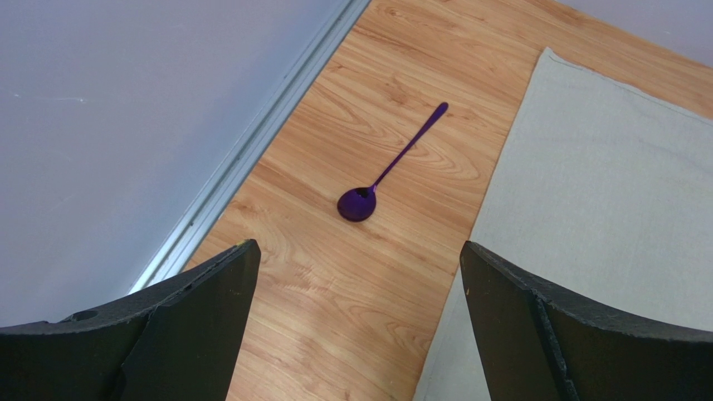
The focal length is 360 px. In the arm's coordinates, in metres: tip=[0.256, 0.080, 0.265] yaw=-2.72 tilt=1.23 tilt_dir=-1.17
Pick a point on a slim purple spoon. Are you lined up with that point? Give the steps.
Slim purple spoon: at (400, 155)
Where the gripper would land if lowered vertically: (349, 305)
Gap right in the image ≈ 0.060 m
Gap up in the image ≈ 0.178 m
Image right, in the arm's axes = (cos(yaw), sin(yaw)) = (cos(-2.72), sin(-2.72)) = (-0.912, -0.409)
Image up, in the arm's axes = (-sin(yaw), cos(yaw)) = (0.409, -0.912)
Move = gap right * image right + gap up * image up = 0.060 * (-0.912, -0.409) + 0.178 * (0.409, -0.912) = (0.018, -0.187) m
Target = tip + move = (0.256, 0.080) + (0.018, -0.187) = (0.274, -0.107) m
Distance to move = sqrt(0.018^2 + (-0.187)^2) = 0.188 m
Lined up (within 0.02 m)? 0.188 >= 0.02, so no
